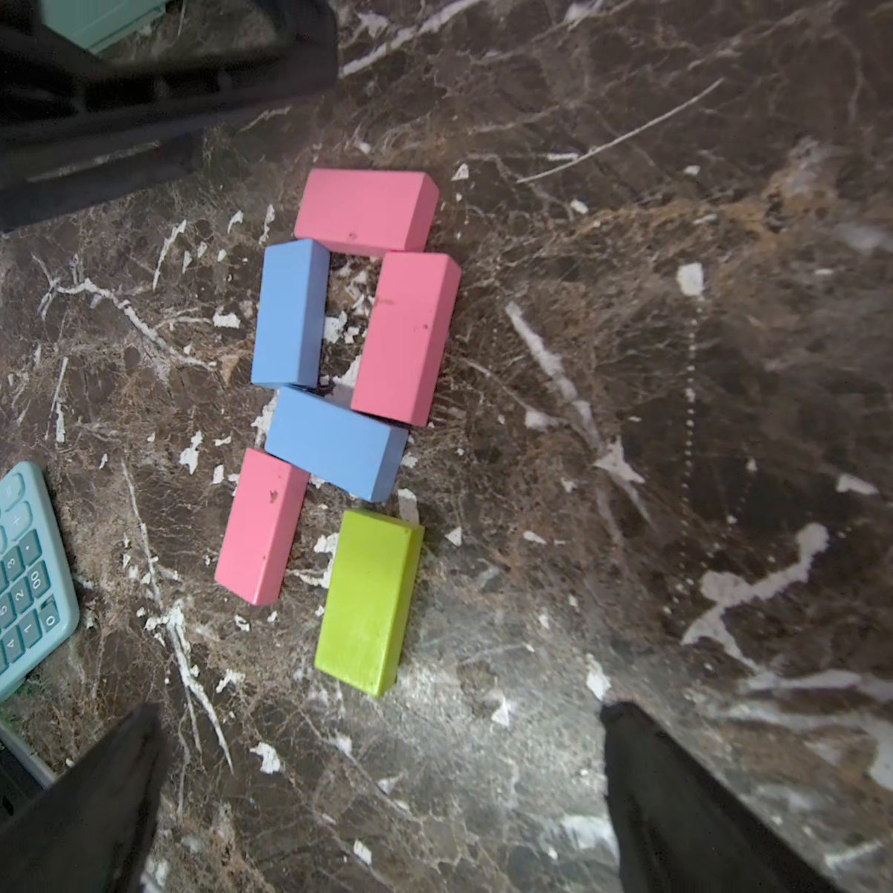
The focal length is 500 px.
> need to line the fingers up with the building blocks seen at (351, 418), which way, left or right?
Left, as far as I can tell.
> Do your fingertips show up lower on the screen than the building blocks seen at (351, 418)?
Yes.
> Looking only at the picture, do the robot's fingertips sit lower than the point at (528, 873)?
No.
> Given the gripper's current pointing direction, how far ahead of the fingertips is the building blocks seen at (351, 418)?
12.2 cm from the fingertips.
